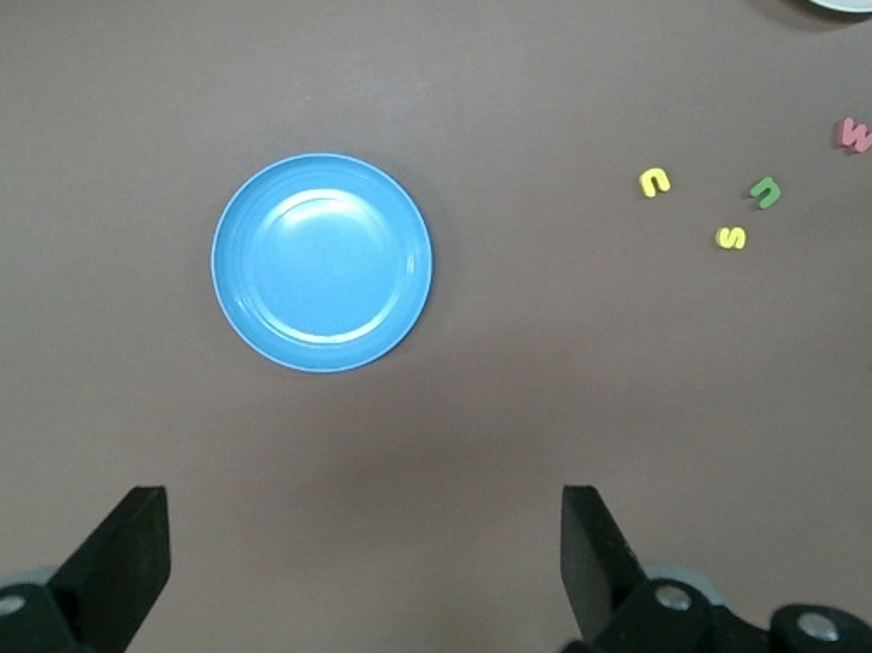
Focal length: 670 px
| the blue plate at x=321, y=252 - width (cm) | 20 |
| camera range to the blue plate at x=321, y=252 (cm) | 62 |
